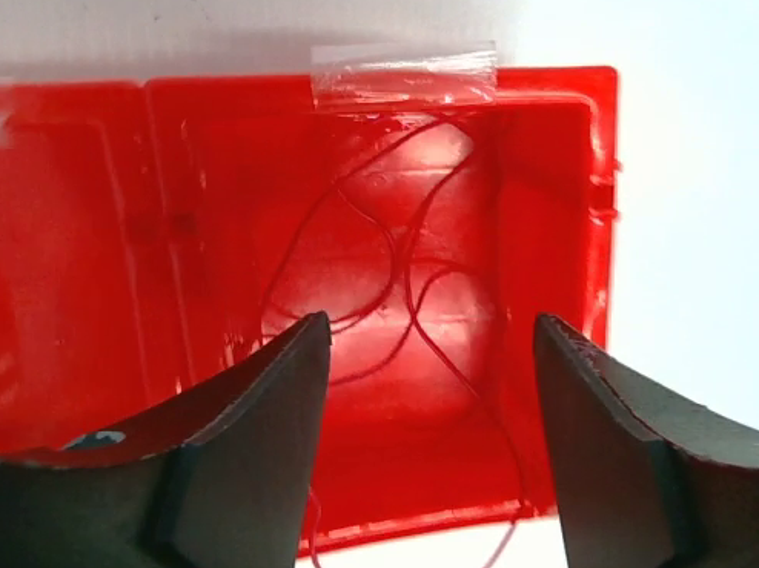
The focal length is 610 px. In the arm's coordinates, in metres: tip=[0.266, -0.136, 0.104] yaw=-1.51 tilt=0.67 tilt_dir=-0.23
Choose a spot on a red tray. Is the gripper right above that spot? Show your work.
Red tray: pixel (154, 224)
Spot straight below the gripper: (381, 243)
Error right in the picture ≈ -0.066 m
Error up in the picture ≈ 0.025 m
Picture right, in the arm's axes = (cos(yaw), sin(yaw)) = (cos(-1.51), sin(-1.51)) = (0.061, -0.998)
Picture up, in the arm's axes = (-sin(yaw), cos(yaw)) = (0.998, 0.061)
Move = error right × picture right + error up × picture up = -0.066 × (0.061, -0.998) + 0.025 × (0.998, 0.061) = (0.021, 0.067) m
Target = tip + move = (0.266, -0.136) + (0.021, 0.067) = (0.287, -0.069) m
Distance to move = √(0.021² + 0.067²) = 0.070 m
Lined up (within 0.02 m)? 0.070 ≥ 0.02, so no
